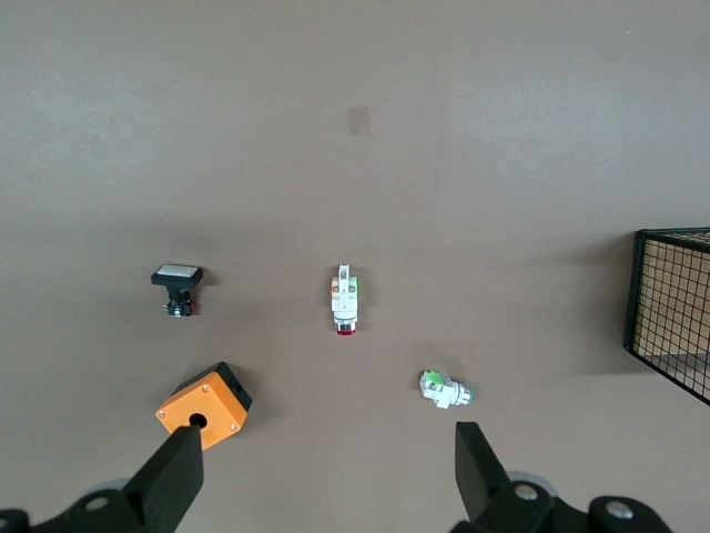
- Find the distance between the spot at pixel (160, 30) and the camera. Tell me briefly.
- Somewhere near 46.7 centimetres.
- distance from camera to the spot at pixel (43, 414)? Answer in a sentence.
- I'd say 57.8 centimetres.
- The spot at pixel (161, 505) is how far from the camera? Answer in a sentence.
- I'd say 11.9 centimetres.
